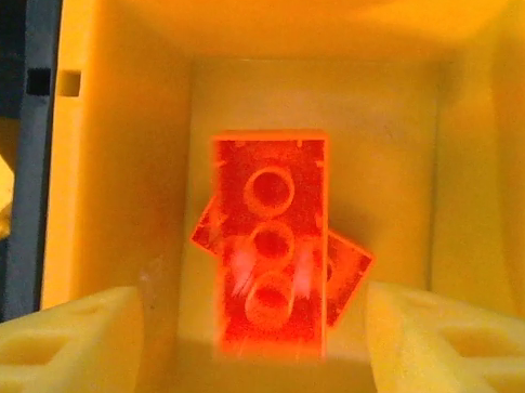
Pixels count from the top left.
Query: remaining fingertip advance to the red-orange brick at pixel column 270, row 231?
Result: Approximately 3.4 cm.
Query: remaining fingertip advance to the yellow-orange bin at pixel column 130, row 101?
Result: Approximately 4.9 cm.
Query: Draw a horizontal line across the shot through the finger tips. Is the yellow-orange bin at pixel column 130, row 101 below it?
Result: No.
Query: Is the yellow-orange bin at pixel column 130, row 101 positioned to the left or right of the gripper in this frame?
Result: The yellow-orange bin at pixel column 130, row 101? left.
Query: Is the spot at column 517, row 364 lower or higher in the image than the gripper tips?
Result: The spot at column 517, row 364 is lower in the image.
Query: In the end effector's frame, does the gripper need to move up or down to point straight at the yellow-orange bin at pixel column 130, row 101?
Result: You'd move up.
